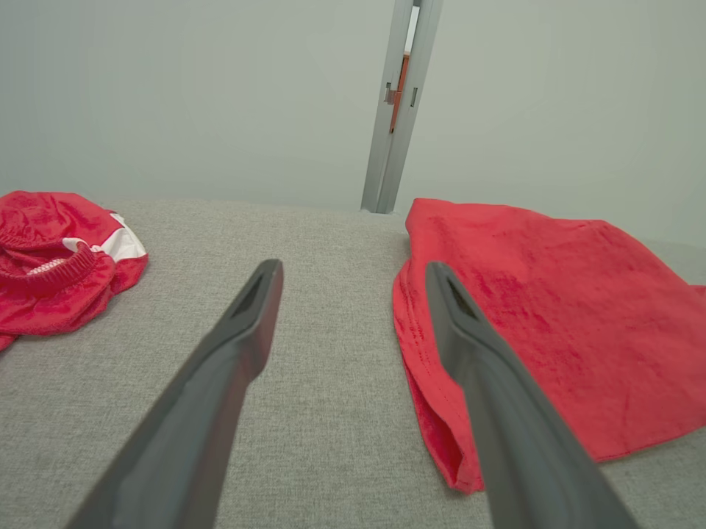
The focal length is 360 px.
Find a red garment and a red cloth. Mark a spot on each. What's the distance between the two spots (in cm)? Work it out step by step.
Red garment: pixel (1, 247), depth ≈ 26.6 cm
Red cloth: pixel (615, 335), depth ≈ 24.0 cm
Offset in the image plane ≈ 45.2 cm
Depth offset = 26.6 − 24.0 = 2.6 cm
Distance = √(offset in the image plane² + depth offset²) = √(45.2² + 2.6²) = 45.3 cm
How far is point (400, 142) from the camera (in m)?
0.735
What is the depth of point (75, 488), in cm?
16.5
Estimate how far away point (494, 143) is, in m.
0.754
